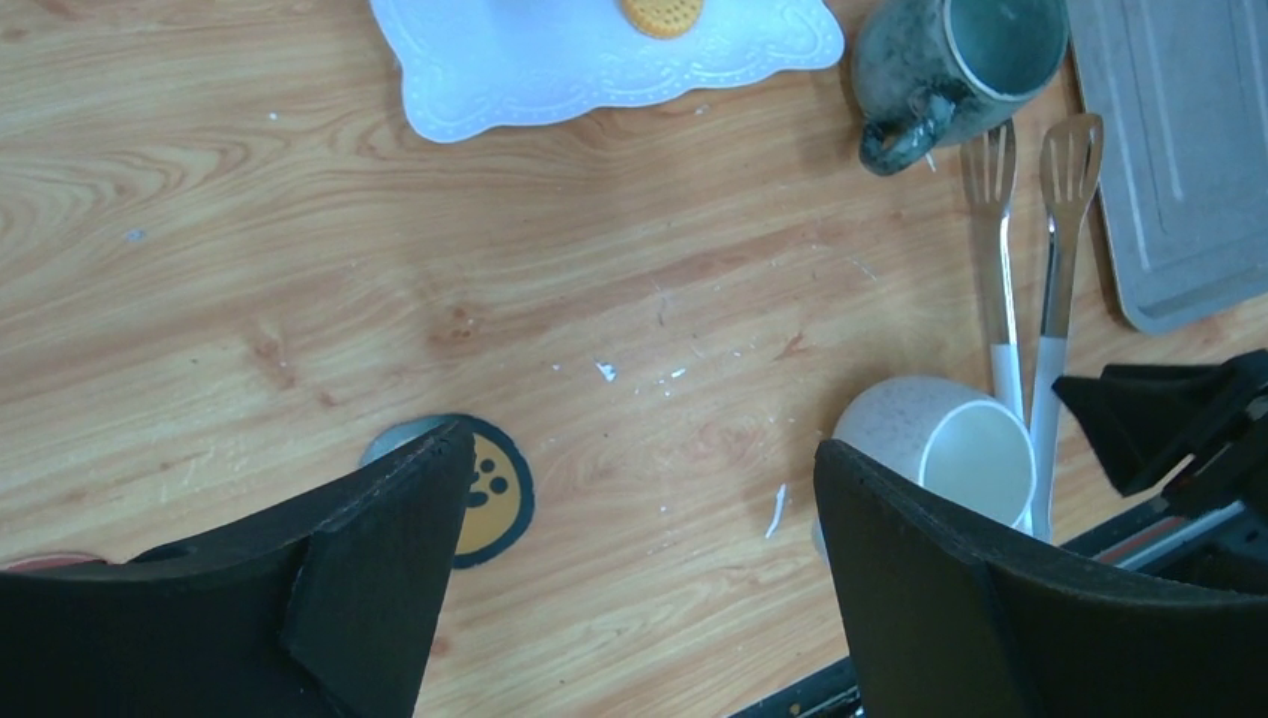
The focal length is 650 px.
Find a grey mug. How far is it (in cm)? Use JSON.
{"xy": [957, 59], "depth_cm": 31.9}
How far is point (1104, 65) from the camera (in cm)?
45.3
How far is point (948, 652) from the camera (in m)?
0.082
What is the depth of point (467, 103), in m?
0.319
